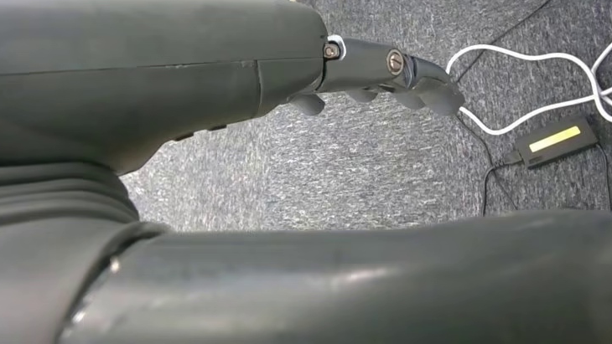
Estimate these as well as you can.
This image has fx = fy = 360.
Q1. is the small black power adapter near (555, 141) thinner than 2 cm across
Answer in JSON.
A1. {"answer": false}

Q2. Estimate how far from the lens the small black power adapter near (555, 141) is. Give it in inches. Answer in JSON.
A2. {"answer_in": 17.4}

